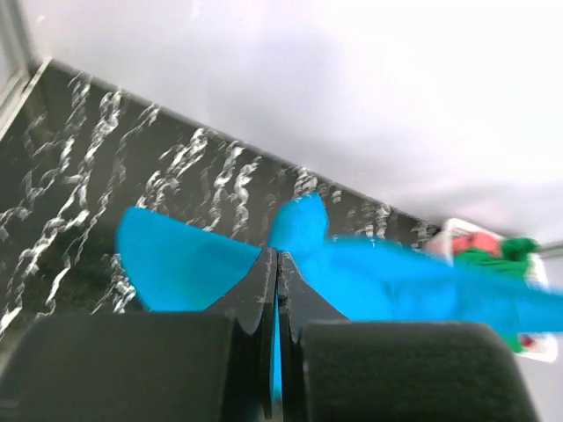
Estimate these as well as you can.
(1) What's the range from the camera to the spot at 48,30?
Solution: 51.4 cm
(2) Find the distance between the spot at 35,137 and the camera.
Solution: 52.7 cm
(3) Judging by depth only, is the spot at 326,14 nearer to the viewer than the spot at 398,219? (Y/N)
Solution: Y
(4) Depth estimate for the spot at 387,23, please.
Solution: 40.6 cm
(5) What's the camera's distance to the spot at 164,197?
Solution: 59.1 cm
